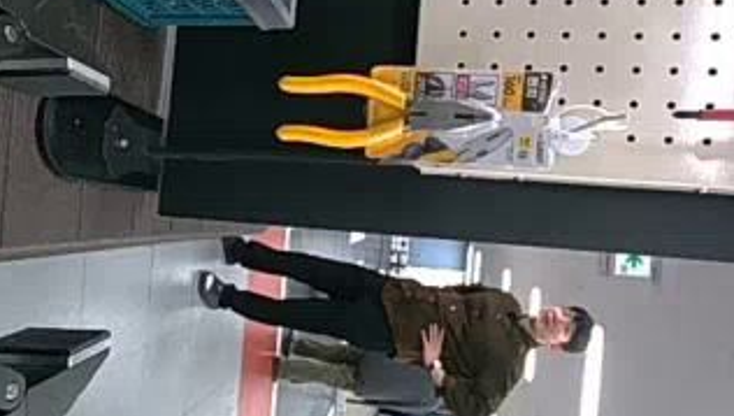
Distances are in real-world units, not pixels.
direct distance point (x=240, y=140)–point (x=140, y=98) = 0.3 ft.
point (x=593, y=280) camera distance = 10.2 ft.
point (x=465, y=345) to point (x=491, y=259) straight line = 4.4 ft.
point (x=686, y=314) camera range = 9.2 ft.
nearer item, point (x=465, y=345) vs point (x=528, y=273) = Point (x=465, y=345).
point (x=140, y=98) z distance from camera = 1.6 ft.
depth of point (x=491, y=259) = 10.3 ft.
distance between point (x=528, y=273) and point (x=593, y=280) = 1.2 ft.
